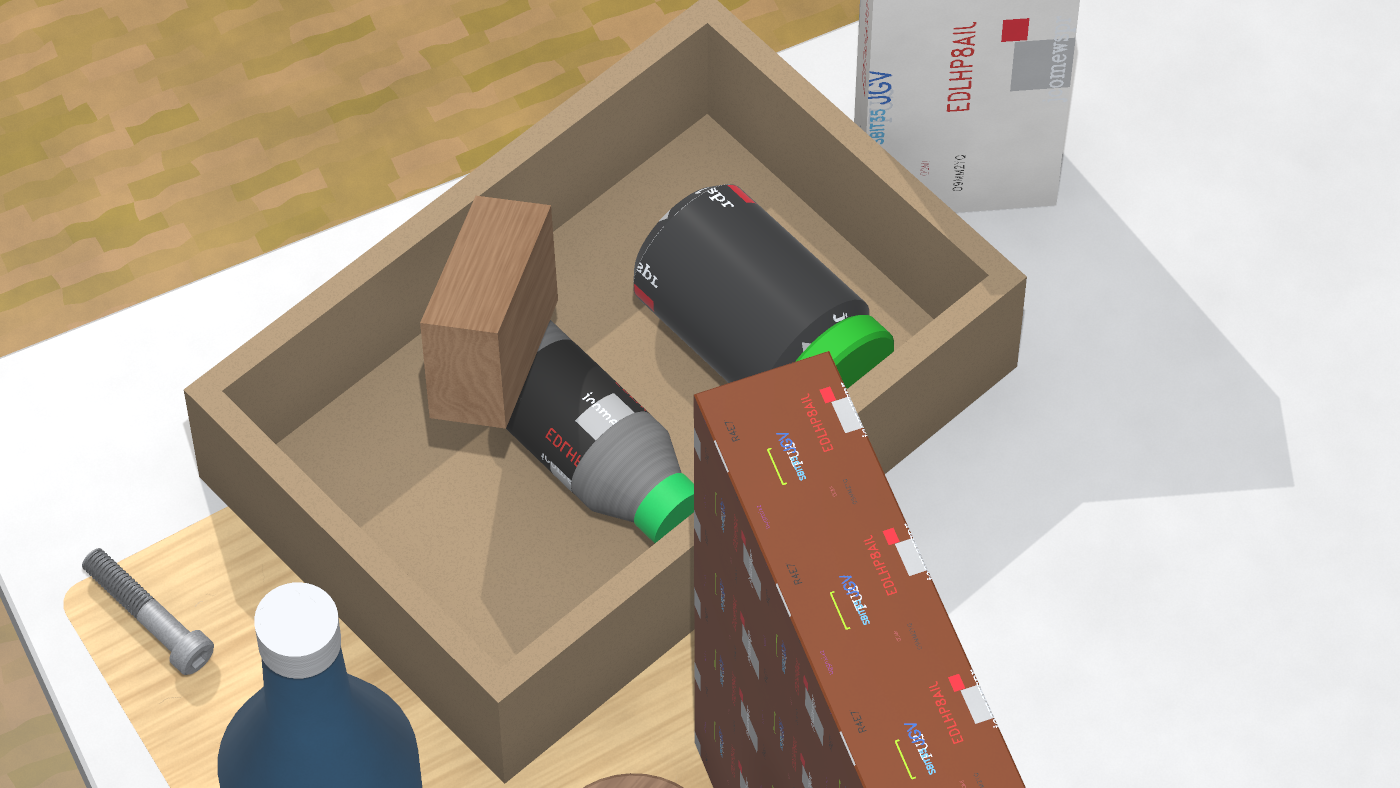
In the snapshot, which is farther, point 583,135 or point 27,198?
point 27,198

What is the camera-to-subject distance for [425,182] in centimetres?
306.7

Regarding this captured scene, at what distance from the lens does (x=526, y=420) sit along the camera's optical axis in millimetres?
2097

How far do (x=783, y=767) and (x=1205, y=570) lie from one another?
0.994ft

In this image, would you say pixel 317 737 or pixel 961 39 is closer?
pixel 317 737

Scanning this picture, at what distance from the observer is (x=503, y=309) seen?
2.04 metres

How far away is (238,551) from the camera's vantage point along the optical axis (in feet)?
6.92

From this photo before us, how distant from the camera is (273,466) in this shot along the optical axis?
2.04 meters

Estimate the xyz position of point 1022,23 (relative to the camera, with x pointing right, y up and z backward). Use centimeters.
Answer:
(13.6, 15.6, -207.1)

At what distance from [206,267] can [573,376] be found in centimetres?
97.5

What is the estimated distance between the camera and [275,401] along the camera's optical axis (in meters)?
2.10

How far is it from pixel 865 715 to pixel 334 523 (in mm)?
360

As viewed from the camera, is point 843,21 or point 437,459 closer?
point 437,459

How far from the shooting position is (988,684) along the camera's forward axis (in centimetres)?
207.7

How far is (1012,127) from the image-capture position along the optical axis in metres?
2.14

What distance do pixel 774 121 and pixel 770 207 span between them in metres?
0.05

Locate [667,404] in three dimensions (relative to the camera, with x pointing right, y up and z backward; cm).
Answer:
(-1.4, -0.5, -214.3)
